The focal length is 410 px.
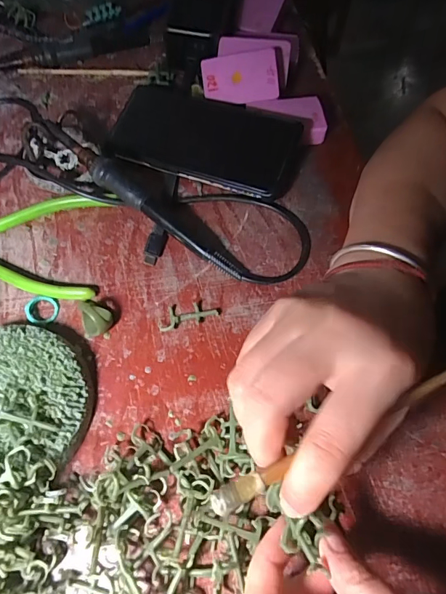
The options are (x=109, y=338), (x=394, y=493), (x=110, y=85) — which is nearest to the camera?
(x=394, y=493)

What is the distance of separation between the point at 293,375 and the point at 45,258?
239 mm

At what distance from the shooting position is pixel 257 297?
1.015 ft

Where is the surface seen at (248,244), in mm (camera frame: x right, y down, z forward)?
(21, -42, 330)

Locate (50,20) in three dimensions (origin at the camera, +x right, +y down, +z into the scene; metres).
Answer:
(-0.204, -0.327, 0.474)

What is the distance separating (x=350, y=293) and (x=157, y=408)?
14.7 centimetres

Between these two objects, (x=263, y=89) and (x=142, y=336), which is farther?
(x=263, y=89)

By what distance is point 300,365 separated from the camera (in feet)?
0.56

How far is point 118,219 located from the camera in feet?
1.12

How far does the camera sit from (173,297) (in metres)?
0.31

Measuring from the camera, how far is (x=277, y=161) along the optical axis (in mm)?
369

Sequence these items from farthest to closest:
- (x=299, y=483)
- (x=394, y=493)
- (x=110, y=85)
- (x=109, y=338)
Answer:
(x=110, y=85) > (x=109, y=338) > (x=394, y=493) > (x=299, y=483)

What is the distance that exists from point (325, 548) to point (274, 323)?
11.3 cm

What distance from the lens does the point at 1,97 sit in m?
0.41

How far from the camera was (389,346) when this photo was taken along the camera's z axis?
171mm

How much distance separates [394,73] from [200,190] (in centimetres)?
161.4

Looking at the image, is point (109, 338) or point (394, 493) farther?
point (109, 338)

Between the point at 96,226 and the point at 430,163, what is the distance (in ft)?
0.87

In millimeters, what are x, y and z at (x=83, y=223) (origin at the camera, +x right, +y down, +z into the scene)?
(-115, -61, 338)

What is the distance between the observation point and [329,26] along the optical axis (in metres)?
1.06

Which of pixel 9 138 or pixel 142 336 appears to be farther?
pixel 9 138

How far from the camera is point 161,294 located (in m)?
0.31
